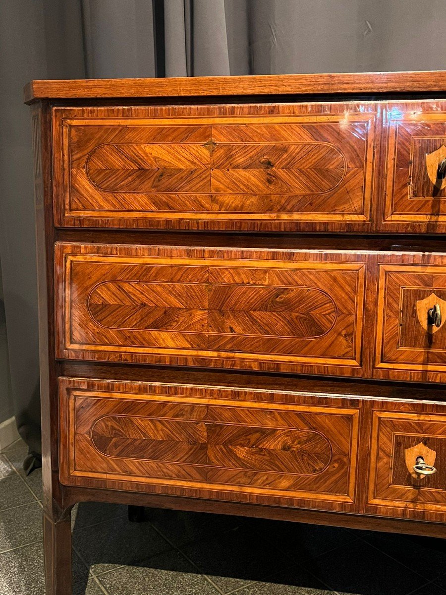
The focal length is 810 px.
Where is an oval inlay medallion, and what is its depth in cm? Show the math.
Pixel: (212, 309)
Opposite edges: (87, 302), (335, 315)
Span in the image = √((335 − 87)² + (315 − 302)²) = 248 px
Physical span ≈ 38.0 cm
Distance from the camera = focal length × physical span / span in the image = 810 × 38.0 / 248 = 124.1 cm
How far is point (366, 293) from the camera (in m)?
1.201
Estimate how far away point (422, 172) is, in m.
1.166
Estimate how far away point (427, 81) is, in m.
1.144
